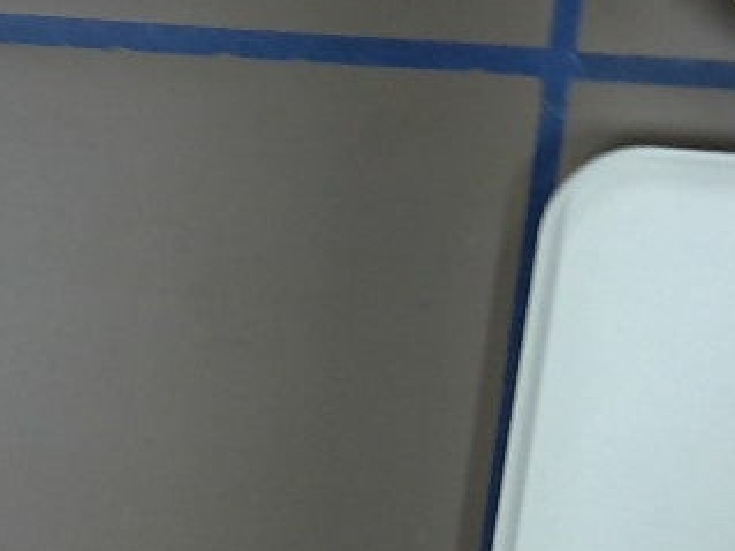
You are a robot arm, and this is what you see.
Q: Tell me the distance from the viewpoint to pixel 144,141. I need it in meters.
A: That's 0.371m.
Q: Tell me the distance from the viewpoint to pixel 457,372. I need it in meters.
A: That's 0.405m.
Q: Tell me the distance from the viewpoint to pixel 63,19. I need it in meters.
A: That's 0.356m.
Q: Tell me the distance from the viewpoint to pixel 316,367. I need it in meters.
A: That's 0.402m.
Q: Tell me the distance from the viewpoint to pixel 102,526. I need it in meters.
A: That's 0.418m.
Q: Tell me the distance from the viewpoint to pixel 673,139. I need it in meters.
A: That's 0.381m.
